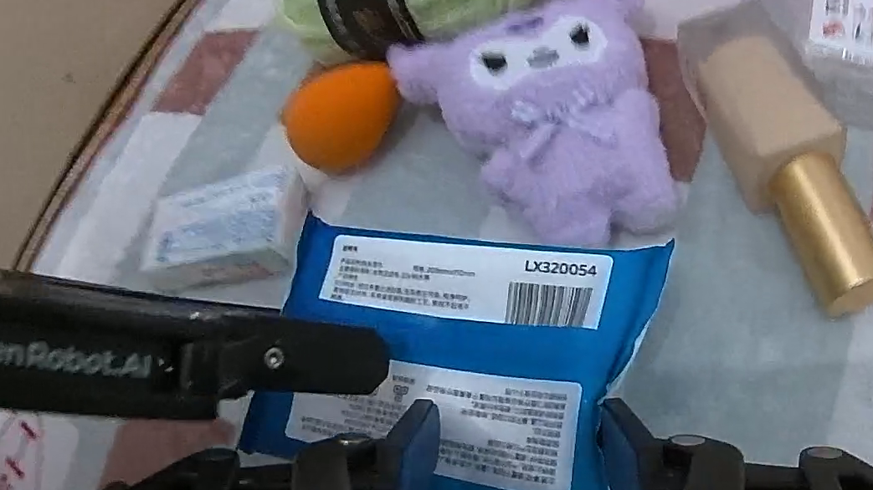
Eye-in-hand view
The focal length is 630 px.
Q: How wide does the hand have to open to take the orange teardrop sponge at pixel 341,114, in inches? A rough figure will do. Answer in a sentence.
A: The orange teardrop sponge at pixel 341,114 measures 2 inches across.
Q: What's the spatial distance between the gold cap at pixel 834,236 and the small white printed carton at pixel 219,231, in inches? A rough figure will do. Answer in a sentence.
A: Measured in 3D, the distance from the gold cap at pixel 834,236 to the small white printed carton at pixel 219,231 is 9 inches.
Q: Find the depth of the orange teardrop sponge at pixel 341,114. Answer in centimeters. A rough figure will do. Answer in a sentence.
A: The distance between the lens and the orange teardrop sponge at pixel 341,114 is 23 centimeters.
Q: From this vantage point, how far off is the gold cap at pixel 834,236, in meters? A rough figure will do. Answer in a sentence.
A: From the lens, the gold cap at pixel 834,236 is about 0.16 meters away.
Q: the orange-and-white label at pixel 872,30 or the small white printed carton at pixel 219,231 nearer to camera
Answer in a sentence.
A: In the depth comparison of the orange-and-white label at pixel 872,30 and the small white printed carton at pixel 219,231, the closer one is the orange-and-white label.
